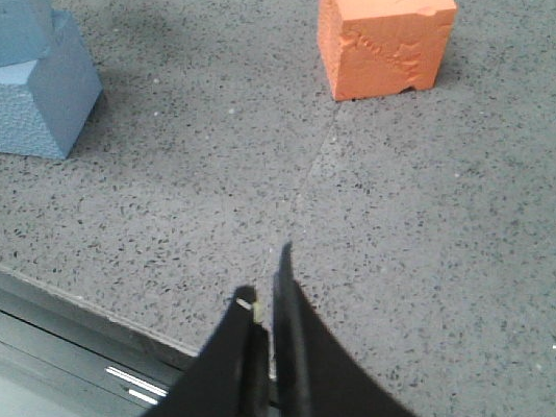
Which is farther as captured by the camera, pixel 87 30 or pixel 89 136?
pixel 87 30

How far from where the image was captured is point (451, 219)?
0.271 m

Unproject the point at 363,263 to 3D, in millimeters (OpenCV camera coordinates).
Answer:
(42, 27, 257)

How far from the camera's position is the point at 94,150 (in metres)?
0.301

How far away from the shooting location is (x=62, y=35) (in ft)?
0.906

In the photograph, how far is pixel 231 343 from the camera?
0.287 ft

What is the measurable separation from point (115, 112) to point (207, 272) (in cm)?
13.1

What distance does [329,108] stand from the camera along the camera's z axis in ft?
1.038

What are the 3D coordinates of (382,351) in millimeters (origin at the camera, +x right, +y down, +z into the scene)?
(46, 63, 234)

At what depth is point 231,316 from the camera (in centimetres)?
9.8

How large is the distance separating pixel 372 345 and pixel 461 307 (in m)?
0.047

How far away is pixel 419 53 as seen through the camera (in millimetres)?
297

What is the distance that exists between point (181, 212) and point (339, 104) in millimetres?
120

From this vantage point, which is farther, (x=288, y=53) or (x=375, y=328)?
(x=288, y=53)

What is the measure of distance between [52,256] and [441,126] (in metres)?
0.229

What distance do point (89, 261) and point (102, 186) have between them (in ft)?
0.155

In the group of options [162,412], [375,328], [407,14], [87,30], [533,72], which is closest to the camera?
[162,412]

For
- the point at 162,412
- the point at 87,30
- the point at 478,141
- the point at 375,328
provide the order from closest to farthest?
the point at 162,412, the point at 375,328, the point at 478,141, the point at 87,30

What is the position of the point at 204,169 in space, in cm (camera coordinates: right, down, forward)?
(-4.2, -2.2, 29.2)

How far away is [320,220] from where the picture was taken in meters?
0.272

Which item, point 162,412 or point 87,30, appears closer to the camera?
point 162,412

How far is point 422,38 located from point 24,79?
21.3 cm

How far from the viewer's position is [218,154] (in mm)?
298
